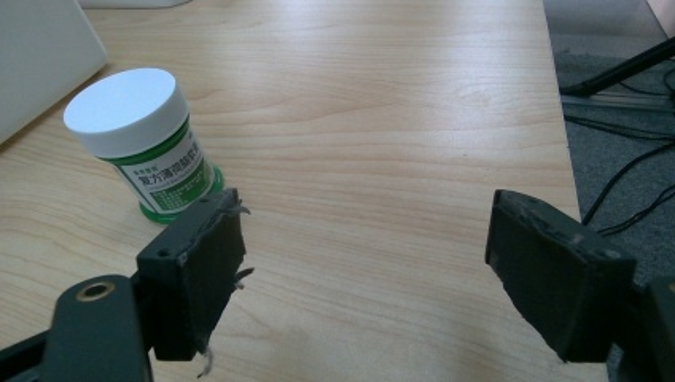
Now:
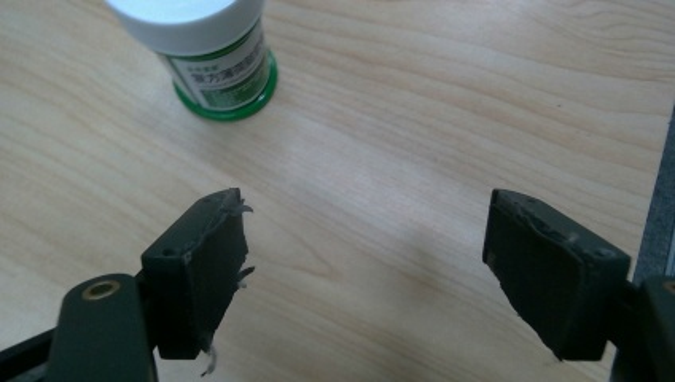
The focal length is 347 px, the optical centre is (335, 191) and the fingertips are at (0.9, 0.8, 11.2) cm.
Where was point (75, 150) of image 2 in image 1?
[51, 269]
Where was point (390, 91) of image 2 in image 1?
[316, 175]
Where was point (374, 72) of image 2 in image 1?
[302, 165]
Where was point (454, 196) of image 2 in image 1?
[384, 242]
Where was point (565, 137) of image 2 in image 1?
[477, 176]
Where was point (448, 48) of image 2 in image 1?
[360, 137]
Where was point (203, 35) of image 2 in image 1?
[140, 133]
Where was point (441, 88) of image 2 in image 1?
[359, 164]
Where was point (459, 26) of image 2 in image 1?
[367, 122]
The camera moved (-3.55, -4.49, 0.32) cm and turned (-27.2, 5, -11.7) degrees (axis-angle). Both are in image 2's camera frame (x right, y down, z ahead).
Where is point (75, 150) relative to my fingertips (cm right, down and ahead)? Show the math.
Same point in image 1: (51, 269)
Lens distortion: small
Without the rotation = (51, 269) rotated by (27.2, -5, 11.7) degrees = (-14, 29)
Disparity in y = 29 - 150 = -121 px
Pixels from centre = 29 - 191 = -162 px
Depth = (focal length × move down - pixels from centre × move ahead) / disparity = (347 × (-4.49) - (-162) × 0.32) / (-121) = (-1558.03 - (-51.84)) / (-121) = -1506.19 / (-121) = 12.4 cm
Right of the camera = (x - centre x) × depth / focal length = (75 - 335) × 12.4 / 347 = -9.3 cm
Down from the camera = (y - centre y) × depth / focal length = (150 - 191) × 12.4 / 347 = -1.5 cm
From the fingertips = (right, down, depth) - fingertips = (-9.3, -1.5, 12.4) - (0.9, 0.8, 11.2) = (-10.2, -2.3, 1.2) cm
Is that point where the fingertips would close? no
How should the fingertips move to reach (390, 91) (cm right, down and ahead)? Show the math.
Same point in image 1: (316, 175)
Lens distortion: small
Without the rotation = (316, 175) rotated by (27.2, -5, 11.7) degrees = (303, -16)
Disparity in y = -16 - 91 = -107 px
Pixels from centre = -16 - 191 = -207 px
Depth = (focal length × move down - pixels from centre × move ahead) / disparity = (347 × (-4.49) - (-207) × 0.32) / (-107) = (-1558.03 - (-66.24)) / (-107) = -1491.79 / (-107) = 13.9 cm
Right of the camera = (x - centre x) × depth / focal length = (390 - 335) × 13.9 / 347 = 2.2 cm
Down from the camera = (y - centre y) × depth / focal length = (91 - 191) × 13.9 / 347 = -4.0 cm
From the fingertips = (right, down, depth) - fingertips = (2.2, -4.0, 13.9) - (0.9, 0.8, 11.2) = (1.3, -4.8, 2.7) cm
Is that point where the fingertips would close? no
